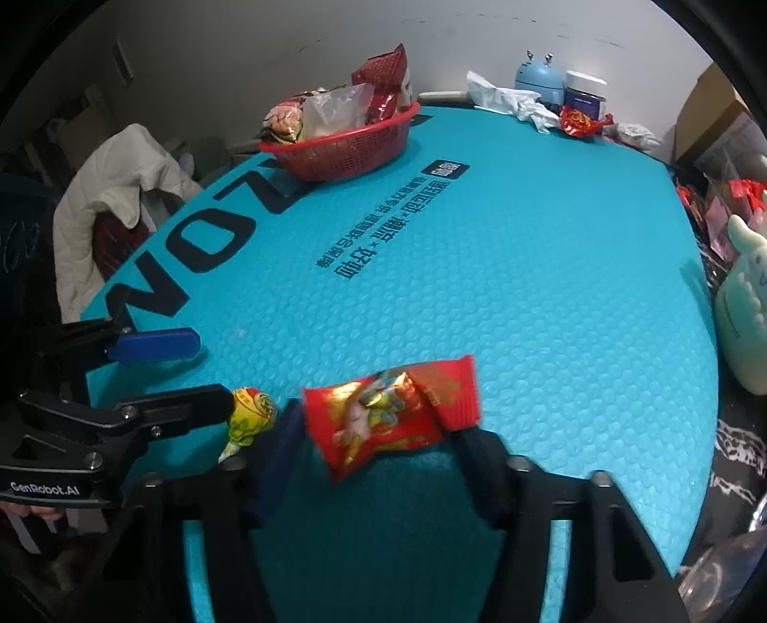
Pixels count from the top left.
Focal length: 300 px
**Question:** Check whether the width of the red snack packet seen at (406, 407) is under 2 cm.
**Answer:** no

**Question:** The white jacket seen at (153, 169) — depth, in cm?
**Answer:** 48.0 cm

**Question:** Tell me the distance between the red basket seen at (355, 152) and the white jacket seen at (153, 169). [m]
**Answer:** 0.618 m

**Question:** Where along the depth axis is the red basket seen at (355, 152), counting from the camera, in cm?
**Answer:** 23.2 cm

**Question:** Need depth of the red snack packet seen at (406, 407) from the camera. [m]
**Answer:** 0.102 m

